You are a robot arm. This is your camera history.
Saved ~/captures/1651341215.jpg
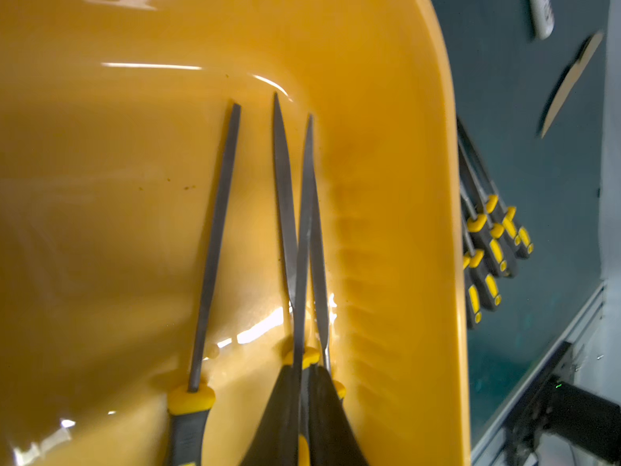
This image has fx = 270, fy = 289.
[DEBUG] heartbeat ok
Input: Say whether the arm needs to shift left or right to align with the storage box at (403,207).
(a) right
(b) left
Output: a
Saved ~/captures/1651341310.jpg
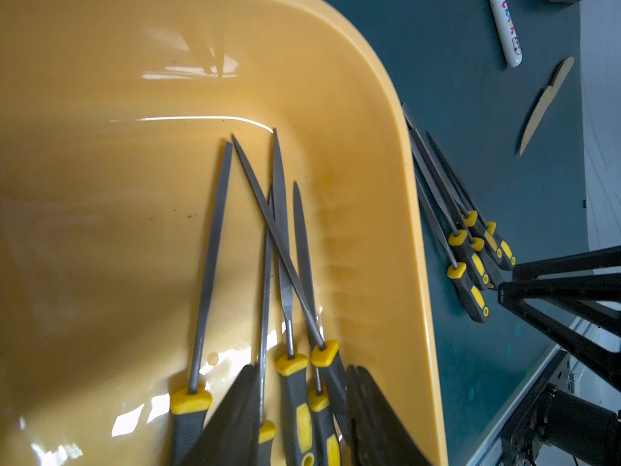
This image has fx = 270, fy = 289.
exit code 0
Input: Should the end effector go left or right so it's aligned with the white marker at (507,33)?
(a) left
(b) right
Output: b
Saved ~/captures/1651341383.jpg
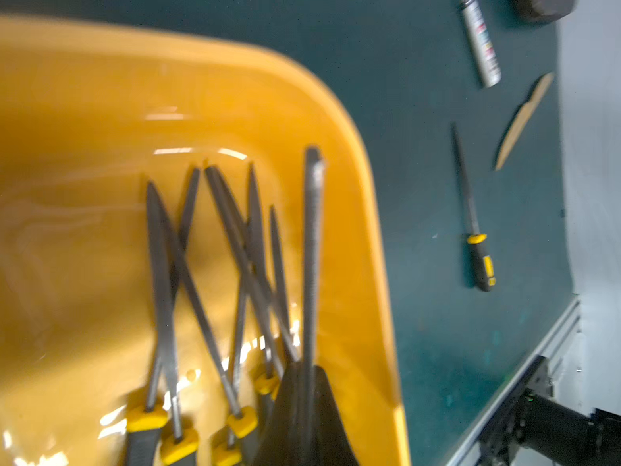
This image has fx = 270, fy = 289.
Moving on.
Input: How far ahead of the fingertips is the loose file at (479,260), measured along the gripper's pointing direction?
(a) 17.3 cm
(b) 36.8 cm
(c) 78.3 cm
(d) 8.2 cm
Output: a
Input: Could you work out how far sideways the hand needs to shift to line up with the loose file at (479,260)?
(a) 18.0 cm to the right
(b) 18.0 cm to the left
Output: a
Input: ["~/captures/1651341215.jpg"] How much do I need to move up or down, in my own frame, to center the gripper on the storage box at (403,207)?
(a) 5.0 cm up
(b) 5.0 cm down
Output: a
